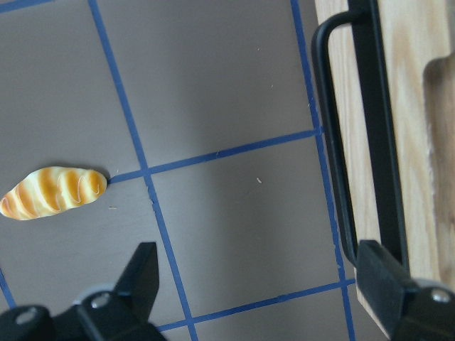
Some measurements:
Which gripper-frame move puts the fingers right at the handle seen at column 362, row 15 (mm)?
right 72mm, up 125mm, forward 88mm

